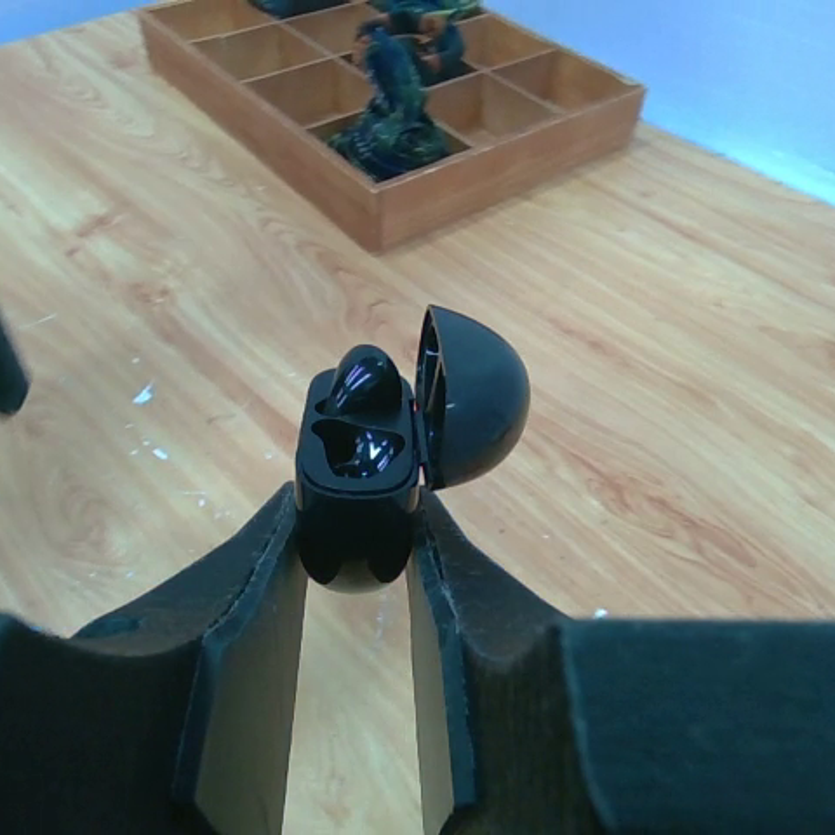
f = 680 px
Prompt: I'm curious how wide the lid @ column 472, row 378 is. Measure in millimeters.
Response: 20 millimeters

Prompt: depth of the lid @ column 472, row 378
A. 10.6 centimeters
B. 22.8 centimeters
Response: A

